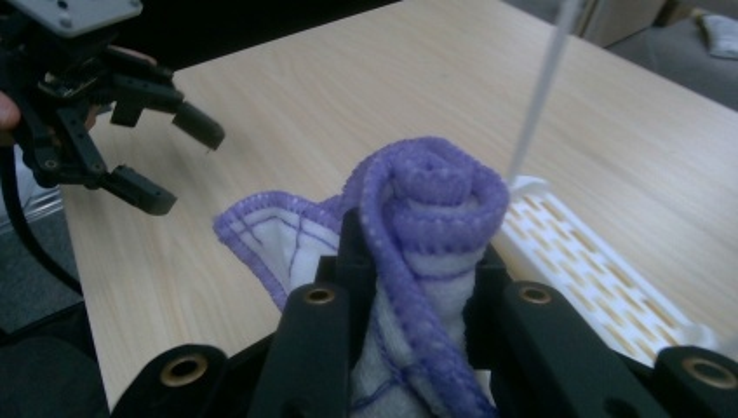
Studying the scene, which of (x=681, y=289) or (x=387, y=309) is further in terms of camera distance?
(x=681, y=289)

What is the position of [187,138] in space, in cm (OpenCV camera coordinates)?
(-17.6, -6.8, 36.6)

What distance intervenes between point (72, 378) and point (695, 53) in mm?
2270

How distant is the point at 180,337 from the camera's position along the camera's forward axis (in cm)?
24.6

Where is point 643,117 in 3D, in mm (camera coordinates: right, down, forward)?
(282, -94, 385)

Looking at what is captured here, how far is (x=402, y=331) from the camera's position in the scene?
0.242ft

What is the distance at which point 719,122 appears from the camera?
0.380m

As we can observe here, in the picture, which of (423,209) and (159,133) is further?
(159,133)

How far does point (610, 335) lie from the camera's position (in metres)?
0.230

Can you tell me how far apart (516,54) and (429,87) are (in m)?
0.133

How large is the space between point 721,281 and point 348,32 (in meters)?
0.455

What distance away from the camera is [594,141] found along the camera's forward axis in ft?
1.186

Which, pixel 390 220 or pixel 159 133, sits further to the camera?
pixel 159 133

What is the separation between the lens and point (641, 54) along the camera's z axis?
5.338 ft

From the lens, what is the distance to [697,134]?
36.8 centimetres

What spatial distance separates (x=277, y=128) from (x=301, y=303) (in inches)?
13.07

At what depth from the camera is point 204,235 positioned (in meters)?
0.295

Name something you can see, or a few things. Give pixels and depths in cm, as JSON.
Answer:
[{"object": "cloth", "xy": [427, 216], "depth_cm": 8.1}]
